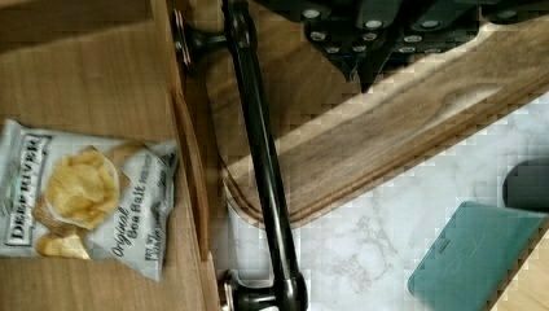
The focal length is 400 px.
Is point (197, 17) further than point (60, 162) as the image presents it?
Yes

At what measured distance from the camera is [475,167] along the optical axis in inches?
15.91

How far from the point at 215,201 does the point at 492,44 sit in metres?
0.313

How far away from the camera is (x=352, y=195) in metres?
0.399

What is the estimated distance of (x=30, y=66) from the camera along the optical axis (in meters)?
0.406

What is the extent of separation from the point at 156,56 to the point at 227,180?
143 mm

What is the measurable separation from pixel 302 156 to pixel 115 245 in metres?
0.190

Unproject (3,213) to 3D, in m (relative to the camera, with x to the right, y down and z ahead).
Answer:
(-0.251, 0.056, 0.361)

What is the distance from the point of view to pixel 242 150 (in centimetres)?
40.5

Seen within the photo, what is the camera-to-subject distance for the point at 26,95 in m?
0.403

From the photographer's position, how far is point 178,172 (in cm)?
37.7

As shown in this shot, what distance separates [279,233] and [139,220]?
0.401ft

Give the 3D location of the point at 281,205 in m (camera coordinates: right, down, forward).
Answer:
(0.001, 0.045, 0.334)

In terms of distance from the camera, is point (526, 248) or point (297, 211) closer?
point (526, 248)

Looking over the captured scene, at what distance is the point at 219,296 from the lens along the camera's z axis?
0.301 m

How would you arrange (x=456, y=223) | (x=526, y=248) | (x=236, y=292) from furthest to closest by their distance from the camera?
1. (x=456, y=223)
2. (x=236, y=292)
3. (x=526, y=248)

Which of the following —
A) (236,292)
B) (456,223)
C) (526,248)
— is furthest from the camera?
(456,223)

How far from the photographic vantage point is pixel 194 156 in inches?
12.81

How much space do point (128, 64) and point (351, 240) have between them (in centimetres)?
28.6

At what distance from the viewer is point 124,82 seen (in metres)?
0.400

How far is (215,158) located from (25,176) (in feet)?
0.560

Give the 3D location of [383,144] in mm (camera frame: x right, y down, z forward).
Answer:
(103, -7, 399)
